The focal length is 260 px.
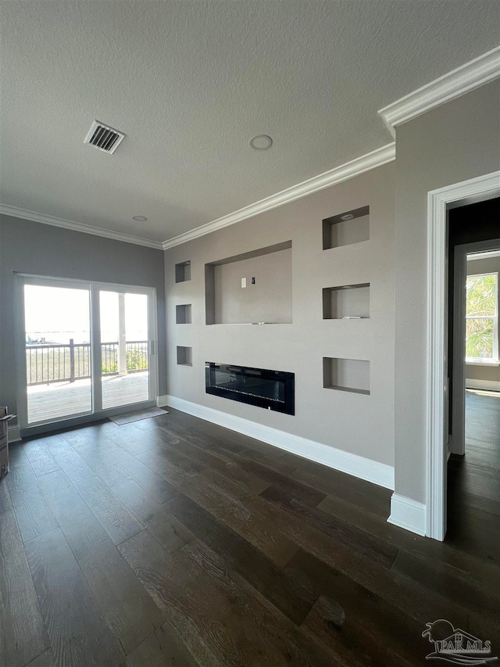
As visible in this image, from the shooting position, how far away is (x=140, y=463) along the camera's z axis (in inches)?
110

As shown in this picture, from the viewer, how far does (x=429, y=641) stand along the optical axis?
118cm

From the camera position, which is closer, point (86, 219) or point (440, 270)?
point (440, 270)

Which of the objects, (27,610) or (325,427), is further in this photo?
(325,427)

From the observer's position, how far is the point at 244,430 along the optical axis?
360cm

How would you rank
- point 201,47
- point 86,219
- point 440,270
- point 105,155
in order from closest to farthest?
point 201,47
point 440,270
point 105,155
point 86,219

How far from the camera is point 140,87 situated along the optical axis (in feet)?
5.39

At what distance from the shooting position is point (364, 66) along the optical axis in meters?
1.52

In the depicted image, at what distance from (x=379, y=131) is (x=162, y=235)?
346 centimetres

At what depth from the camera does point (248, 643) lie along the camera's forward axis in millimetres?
1175

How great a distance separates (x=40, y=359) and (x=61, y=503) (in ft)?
7.97

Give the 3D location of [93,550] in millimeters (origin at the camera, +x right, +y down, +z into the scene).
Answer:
(-1008, 1392, 1698)

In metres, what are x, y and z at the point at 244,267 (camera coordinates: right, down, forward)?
(-0.09, -0.97, 3.86)

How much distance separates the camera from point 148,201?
3213 mm

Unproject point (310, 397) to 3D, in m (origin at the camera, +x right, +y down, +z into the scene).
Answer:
(0.66, 0.69, 2.86)

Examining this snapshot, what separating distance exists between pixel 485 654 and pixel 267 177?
3445 millimetres

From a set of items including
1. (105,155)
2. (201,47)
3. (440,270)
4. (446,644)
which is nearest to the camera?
(446,644)

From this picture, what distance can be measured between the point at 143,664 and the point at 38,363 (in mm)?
3845

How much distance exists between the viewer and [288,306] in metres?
3.34

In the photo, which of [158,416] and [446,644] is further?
[158,416]

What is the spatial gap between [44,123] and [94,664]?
3.13 meters

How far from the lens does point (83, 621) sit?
128 centimetres

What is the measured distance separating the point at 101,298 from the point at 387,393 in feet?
13.9
